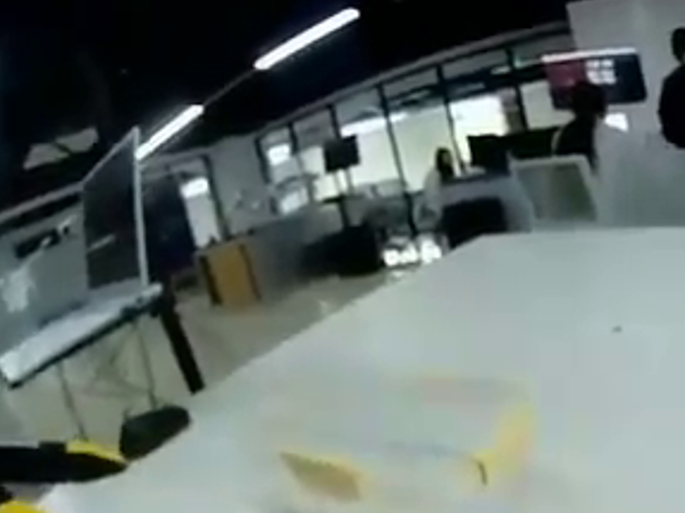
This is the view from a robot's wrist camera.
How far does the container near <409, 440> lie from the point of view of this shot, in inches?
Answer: 15.4 in
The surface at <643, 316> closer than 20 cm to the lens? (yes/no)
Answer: No
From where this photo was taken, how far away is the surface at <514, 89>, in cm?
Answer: 529.4 cm
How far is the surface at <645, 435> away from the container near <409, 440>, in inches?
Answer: 7.5 in
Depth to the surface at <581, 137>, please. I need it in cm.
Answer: 219.9 cm
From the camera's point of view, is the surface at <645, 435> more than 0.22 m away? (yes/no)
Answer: Yes
